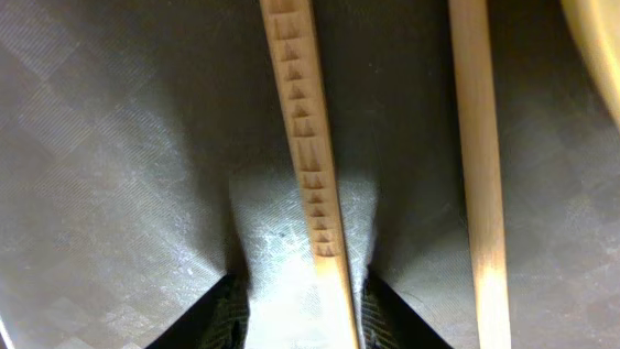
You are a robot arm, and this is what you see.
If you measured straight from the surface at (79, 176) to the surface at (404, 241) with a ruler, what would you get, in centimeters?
7.7 cm.

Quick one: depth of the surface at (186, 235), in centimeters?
8.7 cm.

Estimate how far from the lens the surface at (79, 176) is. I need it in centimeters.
7.9 cm.

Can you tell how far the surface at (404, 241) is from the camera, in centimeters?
8.7 cm.

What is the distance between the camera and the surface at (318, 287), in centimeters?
9.4 cm.

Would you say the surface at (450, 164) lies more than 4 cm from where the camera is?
Yes.

